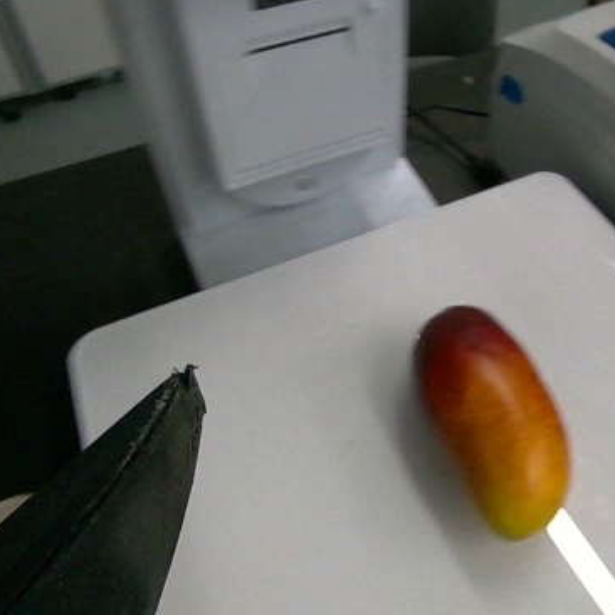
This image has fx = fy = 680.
Question: Is the mango less than 0.1 metres from where the fingers end?
Answer: no

